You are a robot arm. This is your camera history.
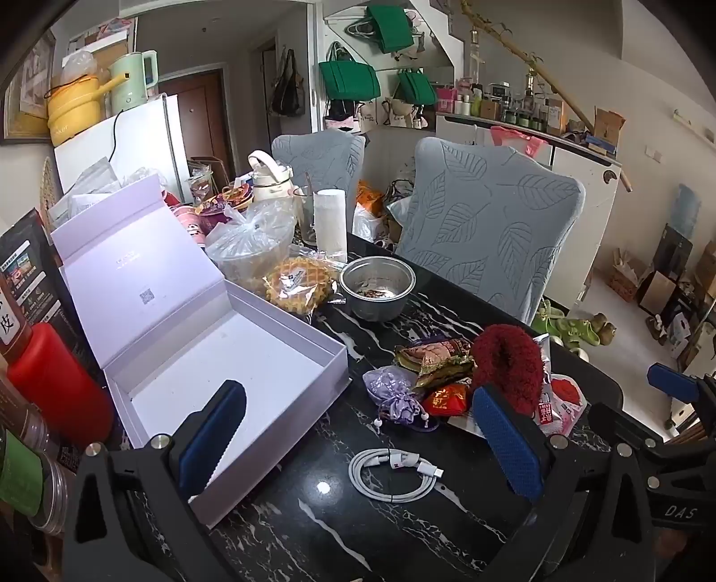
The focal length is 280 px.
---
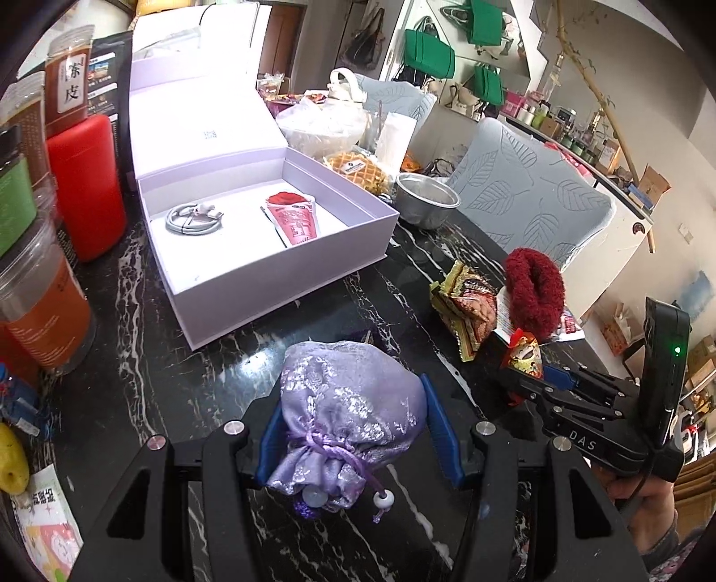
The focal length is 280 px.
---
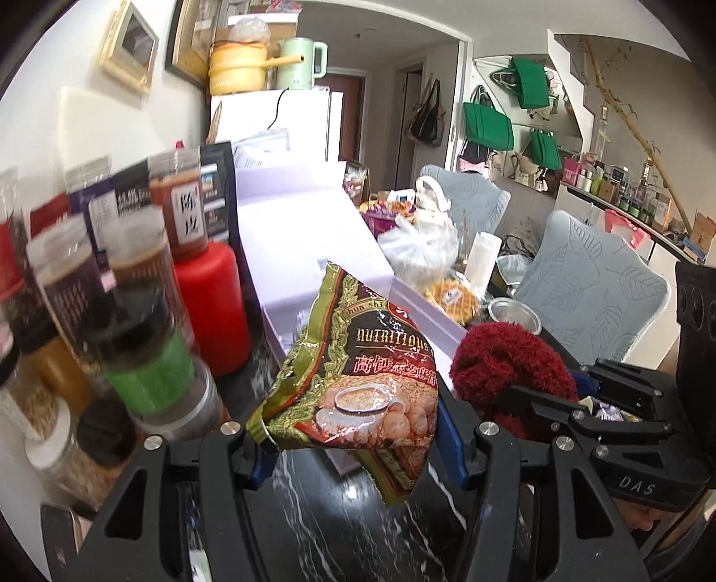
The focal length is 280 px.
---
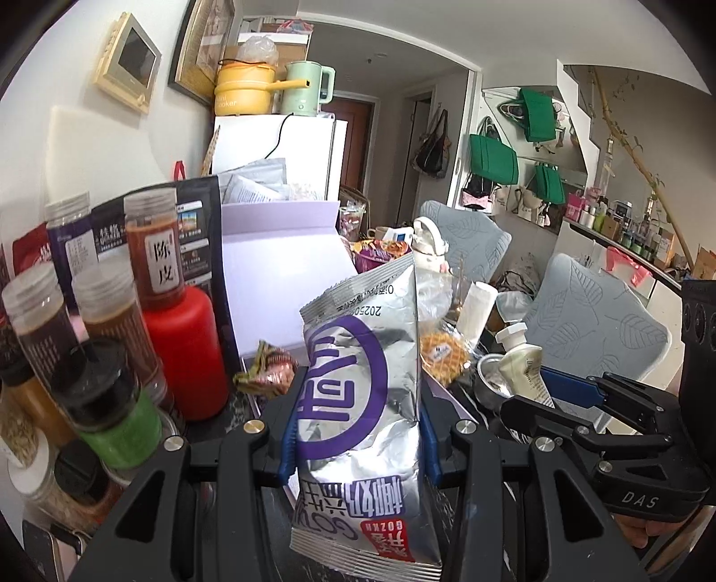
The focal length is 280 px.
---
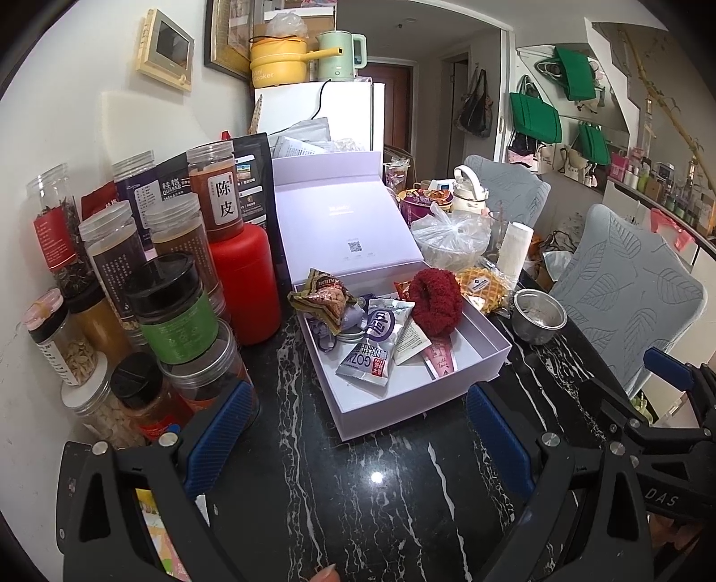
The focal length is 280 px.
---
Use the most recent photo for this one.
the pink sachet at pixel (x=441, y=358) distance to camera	33.8 cm
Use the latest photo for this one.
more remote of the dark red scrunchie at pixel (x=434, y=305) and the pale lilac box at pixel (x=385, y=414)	the dark red scrunchie
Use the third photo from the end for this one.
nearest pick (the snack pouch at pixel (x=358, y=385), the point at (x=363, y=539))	the snack pouch at pixel (x=358, y=385)
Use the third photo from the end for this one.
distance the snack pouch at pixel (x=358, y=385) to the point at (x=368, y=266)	36.1 cm
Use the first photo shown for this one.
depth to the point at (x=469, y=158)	57.6 cm
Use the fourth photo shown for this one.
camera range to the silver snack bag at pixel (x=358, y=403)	8.7 cm
